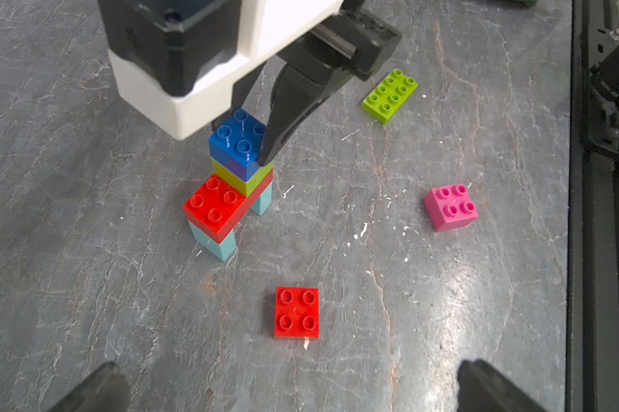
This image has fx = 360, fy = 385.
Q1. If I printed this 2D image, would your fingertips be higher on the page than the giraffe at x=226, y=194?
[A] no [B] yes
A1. A

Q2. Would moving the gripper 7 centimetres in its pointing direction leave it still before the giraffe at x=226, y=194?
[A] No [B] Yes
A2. B

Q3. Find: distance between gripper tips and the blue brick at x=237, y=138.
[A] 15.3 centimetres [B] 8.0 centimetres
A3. A

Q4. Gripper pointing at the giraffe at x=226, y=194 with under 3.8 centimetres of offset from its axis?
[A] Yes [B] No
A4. B

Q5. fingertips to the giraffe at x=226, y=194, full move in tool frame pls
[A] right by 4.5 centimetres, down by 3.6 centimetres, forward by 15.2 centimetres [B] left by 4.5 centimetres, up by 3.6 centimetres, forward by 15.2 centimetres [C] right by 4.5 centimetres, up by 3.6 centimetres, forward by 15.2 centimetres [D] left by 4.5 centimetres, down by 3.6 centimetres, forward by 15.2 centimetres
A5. D

